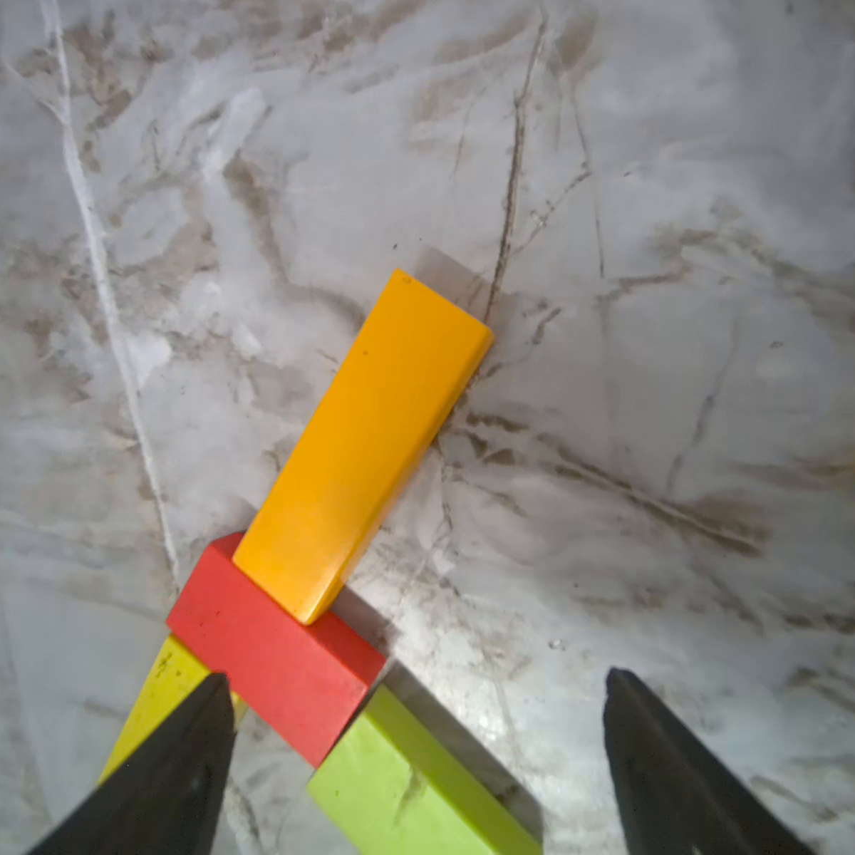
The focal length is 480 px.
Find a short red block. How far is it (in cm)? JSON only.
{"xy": [305, 672], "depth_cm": 13.3}
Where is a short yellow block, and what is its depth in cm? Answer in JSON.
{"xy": [177, 675], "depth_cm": 14.4}
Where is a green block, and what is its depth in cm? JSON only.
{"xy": [390, 785], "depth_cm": 12.7}
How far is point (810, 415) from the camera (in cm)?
11.3
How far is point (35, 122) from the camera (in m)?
0.171
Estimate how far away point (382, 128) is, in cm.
13.8
